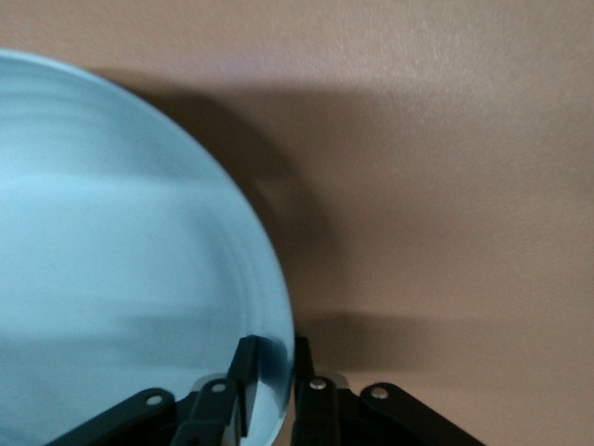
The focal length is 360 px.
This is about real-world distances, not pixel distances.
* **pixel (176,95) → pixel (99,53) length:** 0.03 m
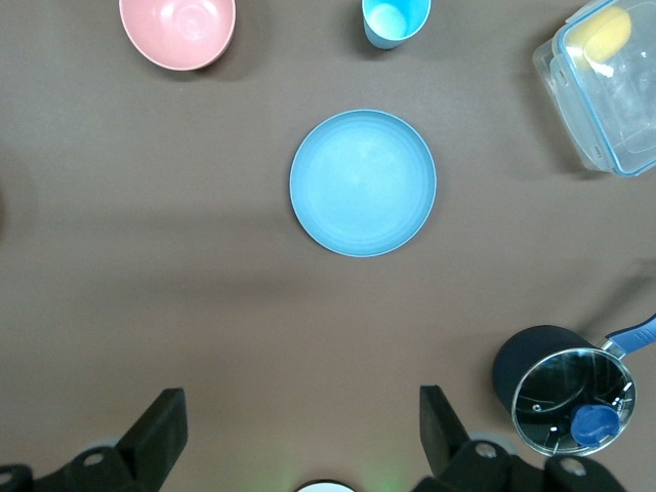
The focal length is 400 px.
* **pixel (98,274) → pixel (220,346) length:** 0.21 m
